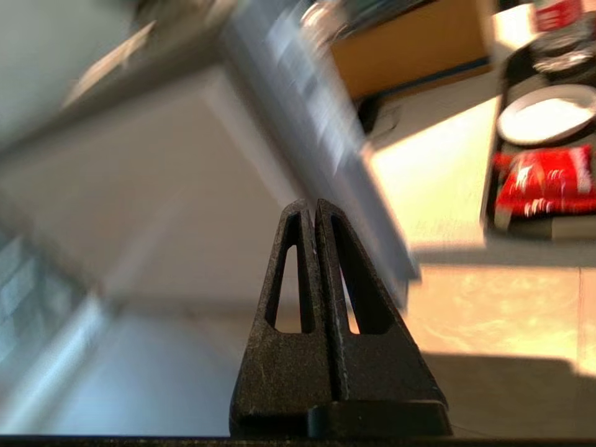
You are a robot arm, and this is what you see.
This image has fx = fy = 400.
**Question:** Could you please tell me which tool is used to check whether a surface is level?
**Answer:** A spirit level

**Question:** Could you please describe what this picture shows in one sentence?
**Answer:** A black two-fingered gripper is in front of a large, blurry pale grey object, with a dark tray holding a shiny red packet and a round white item on a light surface at the right.

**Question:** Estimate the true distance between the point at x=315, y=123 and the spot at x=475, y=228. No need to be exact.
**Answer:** Best guess: 249 mm.

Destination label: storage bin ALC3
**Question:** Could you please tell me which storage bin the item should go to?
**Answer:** Bin ALC3

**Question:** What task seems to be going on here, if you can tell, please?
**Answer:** Unclear, the gripper isn't visibly holding anything

